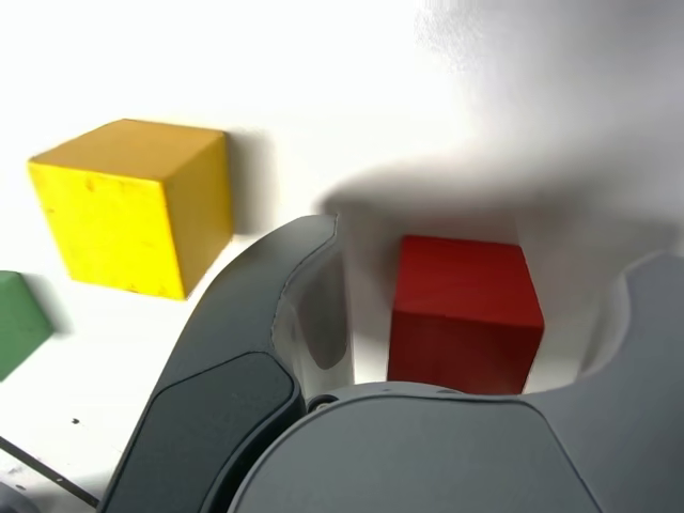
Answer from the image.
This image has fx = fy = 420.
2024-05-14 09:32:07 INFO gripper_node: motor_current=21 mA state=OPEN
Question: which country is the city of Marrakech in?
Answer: Morocco.

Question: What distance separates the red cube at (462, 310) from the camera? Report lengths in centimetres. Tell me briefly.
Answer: Close to 11 cm.

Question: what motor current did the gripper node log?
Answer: The gripper node logged a motor current of 21 mA.

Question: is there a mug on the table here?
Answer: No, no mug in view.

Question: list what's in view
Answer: Yellow, red and green blocks, grey gripper, white surface.

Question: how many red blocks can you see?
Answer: There is one red block.

